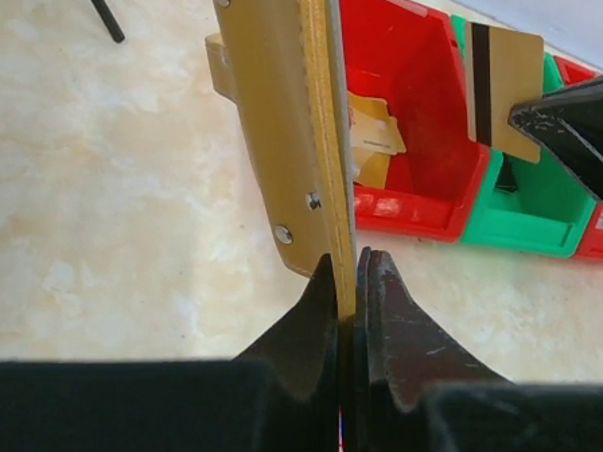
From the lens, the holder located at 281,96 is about 10.4 centimeters away.
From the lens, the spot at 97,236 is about 33.0 centimeters away.
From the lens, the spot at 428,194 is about 43.0 centimeters away.
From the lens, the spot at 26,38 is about 36.5 centimeters away.
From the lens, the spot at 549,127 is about 31.4 centimeters away.
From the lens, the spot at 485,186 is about 39.5 centimeters away.
